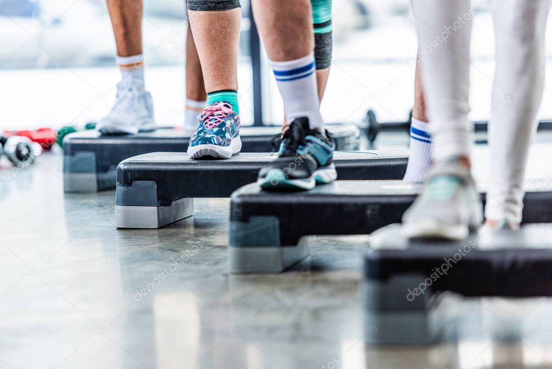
> Could you estimate how far the step platform at (111,151) is from the camera? Roughly is fine.
About 2.9 m.
> How far does the camera sit from the white and teal sneaker at (445,205)? Roughly is fine.
About 1.6 m.
> Give me the direct distance from the white and teal sneaker at (445,205) to the white crew sock at (299,89). Roughly is fine.
About 0.5 m.
